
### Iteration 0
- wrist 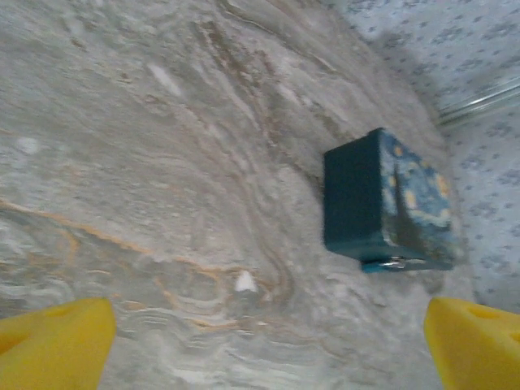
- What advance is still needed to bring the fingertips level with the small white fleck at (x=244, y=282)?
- Approximately 14.0 centimeters.

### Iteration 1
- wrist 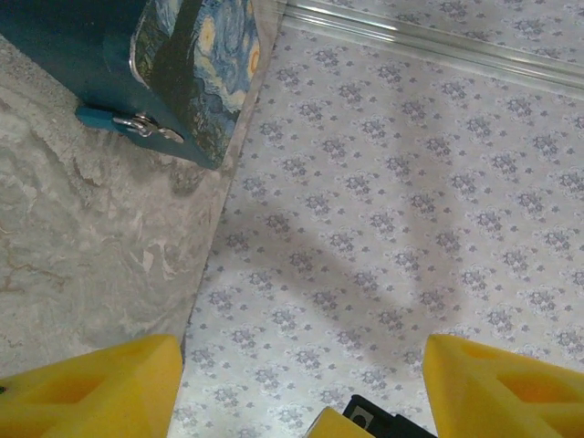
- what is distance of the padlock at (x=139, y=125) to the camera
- Approximately 24.2 centimeters.
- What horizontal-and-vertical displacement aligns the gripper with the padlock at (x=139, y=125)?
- Left by 11.0 centimeters, up by 2.5 centimeters.
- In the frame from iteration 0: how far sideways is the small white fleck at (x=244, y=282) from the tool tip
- Left by 1.9 centimeters.

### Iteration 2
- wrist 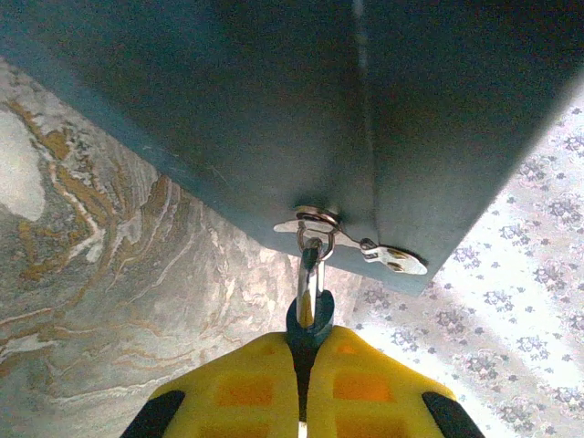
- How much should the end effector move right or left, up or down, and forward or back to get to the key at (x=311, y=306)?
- Right by 0.2 centimeters, up by 1.8 centimeters, back by 0.2 centimeters.

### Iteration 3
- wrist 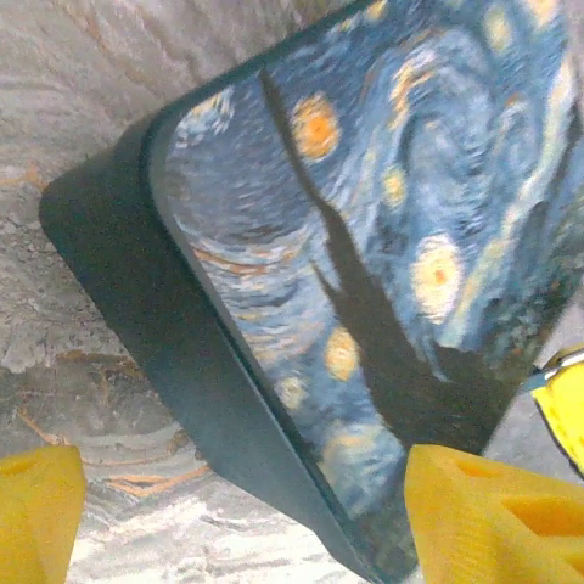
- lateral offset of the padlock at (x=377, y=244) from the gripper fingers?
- Right by 3.0 centimeters.
